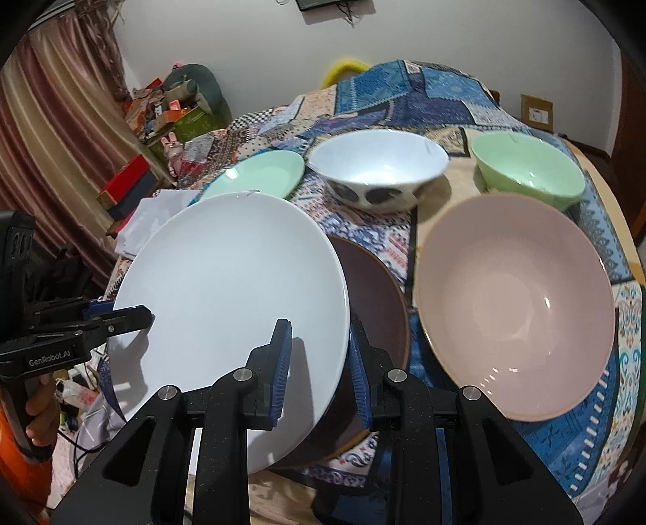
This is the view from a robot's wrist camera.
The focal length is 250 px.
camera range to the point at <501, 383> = 0.110 m
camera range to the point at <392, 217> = 0.221 m
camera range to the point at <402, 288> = 0.176 m
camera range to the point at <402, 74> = 0.513 m
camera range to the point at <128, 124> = 1.178 m
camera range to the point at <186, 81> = 1.142 m
